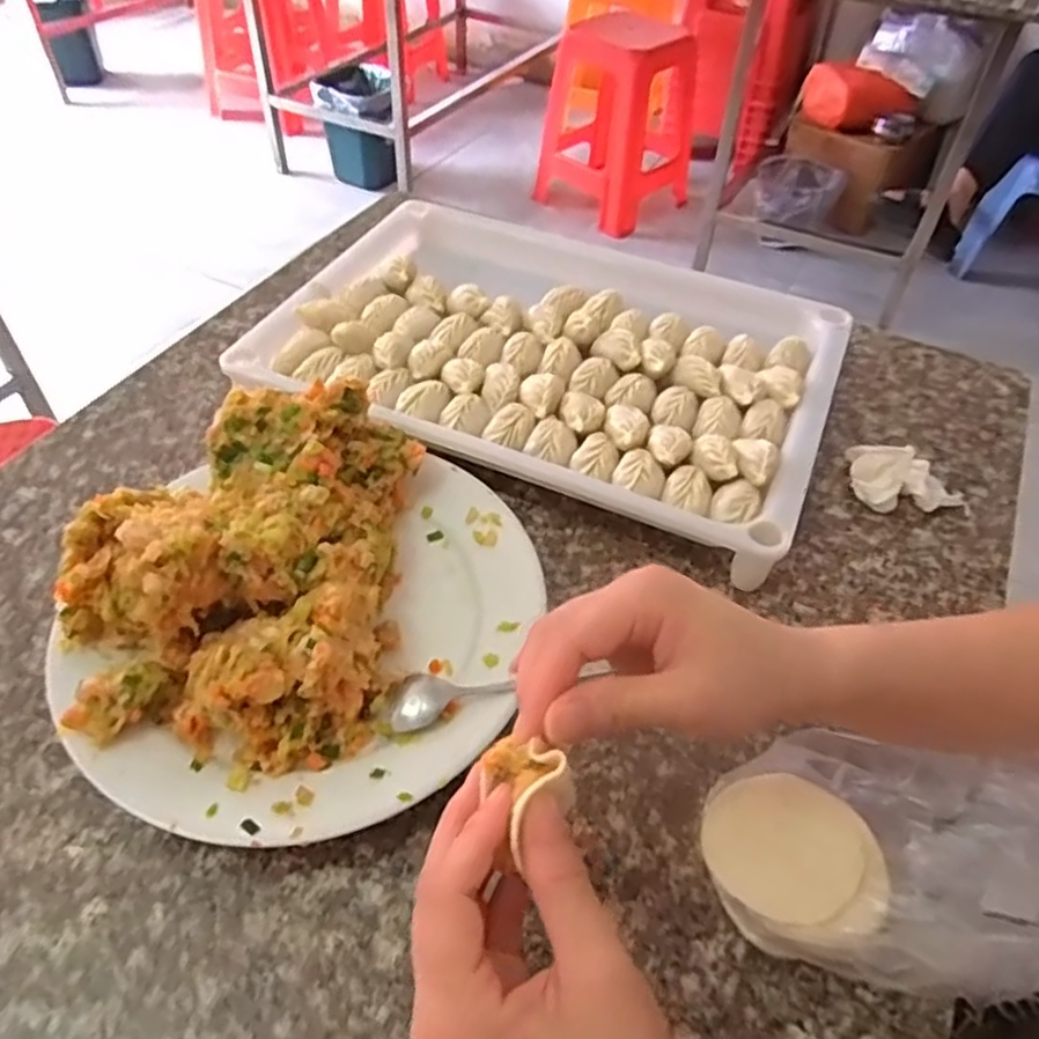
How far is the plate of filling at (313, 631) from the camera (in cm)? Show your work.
Endpoints: (55, 605), (546, 605)
Physical span ~ 24.6 cm
Apparent span = 546 - 55 = 491 px
Focal length ~ 780 px
Distance from the camera = focal length * physical span / apparent span = 780 * 24.6 / 491 = 39.1 cm
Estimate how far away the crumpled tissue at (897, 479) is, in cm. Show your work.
Endpoints: (855, 496), (959, 493)
Physical span ~ 6.7 cm
Apparent span = sqrt((959 - 855)**2 + (496 - 493)**2) = 104 px
Distance from the camera = focal length * physical span / apparent span = 780 * 6.7 / 104 = 50.2 cm
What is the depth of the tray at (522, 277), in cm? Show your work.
Endpoints: (256, 324), (793, 543)
Physical span ~ 41.6 cm
Apparent span = sqrt((793 - 256)**2 + (543 - 324)**2) = 580 px
Distance from the camera = focal length * physical span / apparent span = 780 * 41.6 / 580 = 55.9 cm
